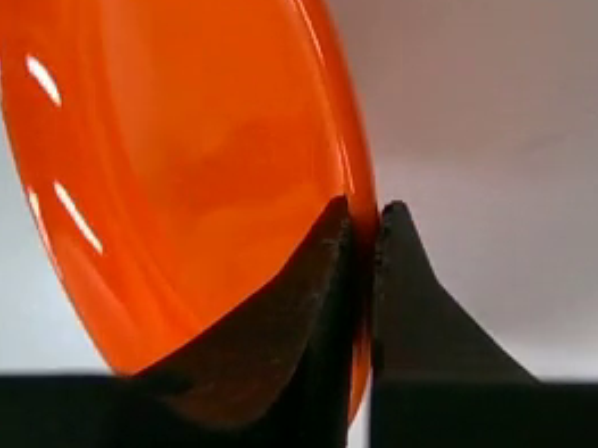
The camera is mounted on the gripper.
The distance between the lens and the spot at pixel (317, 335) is 9 cm.
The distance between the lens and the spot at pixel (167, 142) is 20 cm.
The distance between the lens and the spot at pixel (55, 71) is 21 cm.
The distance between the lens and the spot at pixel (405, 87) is 30 cm.
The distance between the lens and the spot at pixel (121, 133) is 21 cm.
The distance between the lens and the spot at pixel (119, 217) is 22 cm.
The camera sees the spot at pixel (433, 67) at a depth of 30 cm.
